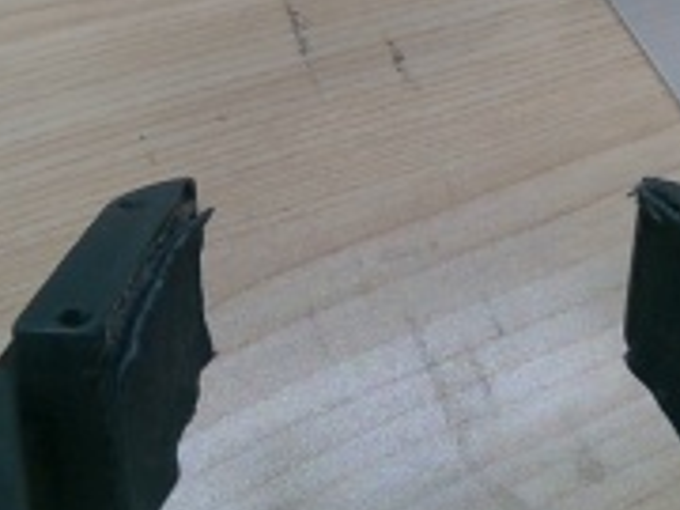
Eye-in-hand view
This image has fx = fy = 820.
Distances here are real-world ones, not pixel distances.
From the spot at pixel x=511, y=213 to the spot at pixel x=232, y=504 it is 84 millimeters.
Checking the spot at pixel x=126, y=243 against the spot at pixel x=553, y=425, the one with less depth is the spot at pixel x=126, y=243.
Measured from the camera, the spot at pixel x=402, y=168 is 187 millimeters away.
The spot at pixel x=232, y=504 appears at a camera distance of 160 millimeters.
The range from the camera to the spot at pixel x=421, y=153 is 188 millimeters.
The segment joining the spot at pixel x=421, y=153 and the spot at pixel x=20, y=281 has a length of 93 millimeters.
